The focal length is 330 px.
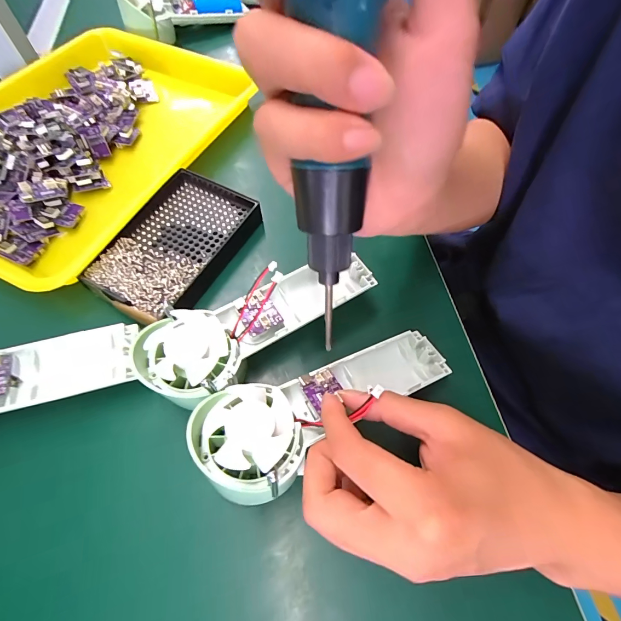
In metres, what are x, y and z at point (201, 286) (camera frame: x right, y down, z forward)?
(-0.093, -0.020, 0.282)

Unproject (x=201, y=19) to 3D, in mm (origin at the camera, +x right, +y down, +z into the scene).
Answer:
(-150, -400, 457)

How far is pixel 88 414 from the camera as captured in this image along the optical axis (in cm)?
25.0

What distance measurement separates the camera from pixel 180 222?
0.973 ft

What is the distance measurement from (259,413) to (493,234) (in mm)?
252

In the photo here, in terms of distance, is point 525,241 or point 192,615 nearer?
point 192,615

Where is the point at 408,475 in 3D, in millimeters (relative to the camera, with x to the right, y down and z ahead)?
(44, 74, 149)

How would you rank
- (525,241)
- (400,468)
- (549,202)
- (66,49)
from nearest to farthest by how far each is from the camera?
1. (400,468)
2. (549,202)
3. (525,241)
4. (66,49)

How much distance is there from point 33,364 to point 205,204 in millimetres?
183

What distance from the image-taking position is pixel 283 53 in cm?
10.5

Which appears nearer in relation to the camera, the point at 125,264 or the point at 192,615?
the point at 192,615

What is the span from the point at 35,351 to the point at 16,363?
0.012 metres

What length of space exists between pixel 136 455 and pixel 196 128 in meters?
0.372

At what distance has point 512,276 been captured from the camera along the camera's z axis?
277 mm

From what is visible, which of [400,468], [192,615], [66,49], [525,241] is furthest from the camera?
[66,49]

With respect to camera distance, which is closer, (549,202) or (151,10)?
(549,202)

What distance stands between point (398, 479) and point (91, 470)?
215 mm

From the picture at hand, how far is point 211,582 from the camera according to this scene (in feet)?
0.640

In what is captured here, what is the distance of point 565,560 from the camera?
0.160 m

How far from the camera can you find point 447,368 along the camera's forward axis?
241 mm

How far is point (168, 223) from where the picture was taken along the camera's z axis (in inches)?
11.65

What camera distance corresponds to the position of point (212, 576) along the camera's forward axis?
0.197 metres

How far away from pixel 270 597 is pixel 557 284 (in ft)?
0.894
